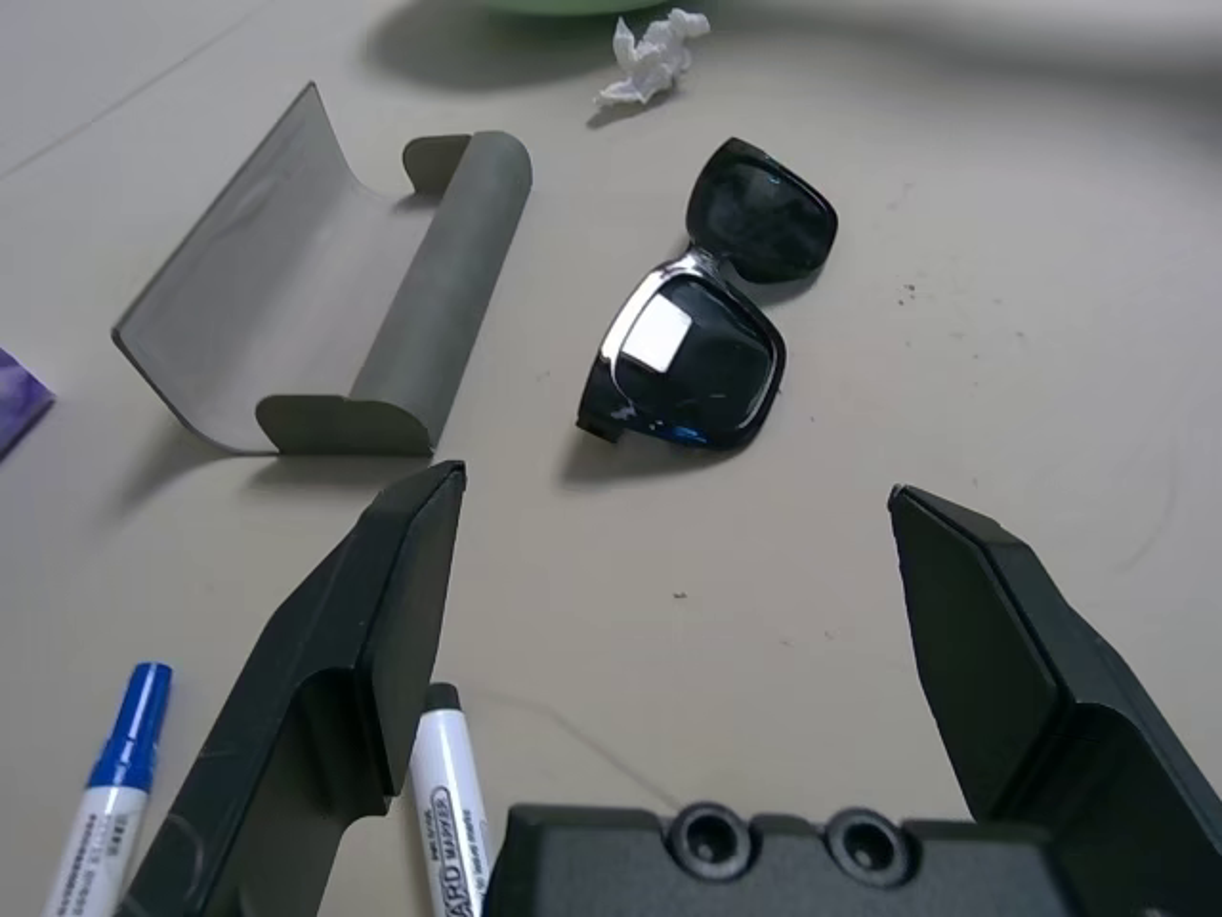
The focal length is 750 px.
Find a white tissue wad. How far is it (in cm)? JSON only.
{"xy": [652, 62], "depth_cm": 36.1}
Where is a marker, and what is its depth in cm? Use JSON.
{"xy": [100, 845], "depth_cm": 16.9}
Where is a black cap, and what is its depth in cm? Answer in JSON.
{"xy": [447, 702], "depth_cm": 17.9}
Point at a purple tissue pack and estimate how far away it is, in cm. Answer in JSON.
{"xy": [27, 400], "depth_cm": 27.8}
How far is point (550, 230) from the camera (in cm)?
31.7
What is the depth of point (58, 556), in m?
0.240
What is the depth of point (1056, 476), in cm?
20.8
